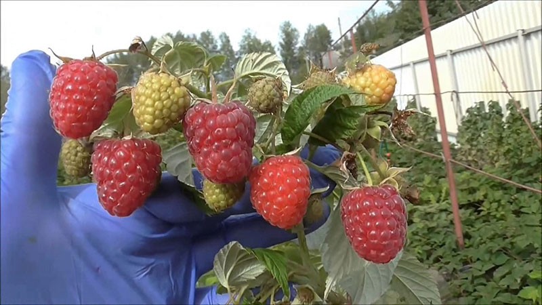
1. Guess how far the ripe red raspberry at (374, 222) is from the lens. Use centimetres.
It's roughly 31.7 centimetres from the lens.
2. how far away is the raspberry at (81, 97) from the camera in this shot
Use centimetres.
Maybe 30.5 centimetres.
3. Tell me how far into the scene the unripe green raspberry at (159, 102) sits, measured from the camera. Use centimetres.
30.3 centimetres, roughly.
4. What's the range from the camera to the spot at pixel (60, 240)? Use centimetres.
It's 35.5 centimetres away.
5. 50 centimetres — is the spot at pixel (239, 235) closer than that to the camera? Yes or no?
Yes
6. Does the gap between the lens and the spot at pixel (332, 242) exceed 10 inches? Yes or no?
Yes
